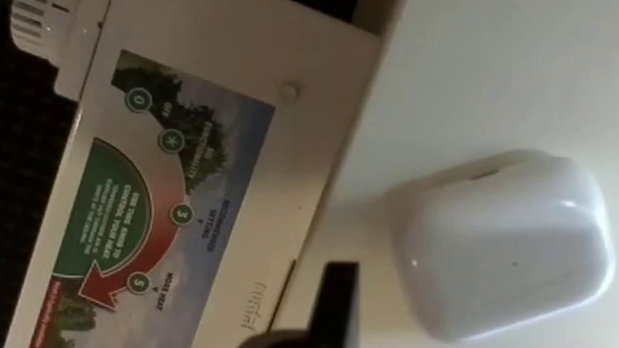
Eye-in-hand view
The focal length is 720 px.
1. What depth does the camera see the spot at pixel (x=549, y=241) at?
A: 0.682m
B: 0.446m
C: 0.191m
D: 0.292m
C
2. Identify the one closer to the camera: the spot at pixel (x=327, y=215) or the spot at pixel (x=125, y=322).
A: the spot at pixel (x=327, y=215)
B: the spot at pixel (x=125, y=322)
A
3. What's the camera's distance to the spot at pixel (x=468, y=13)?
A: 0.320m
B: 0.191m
B
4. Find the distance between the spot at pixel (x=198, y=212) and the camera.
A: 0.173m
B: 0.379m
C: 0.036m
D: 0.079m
B
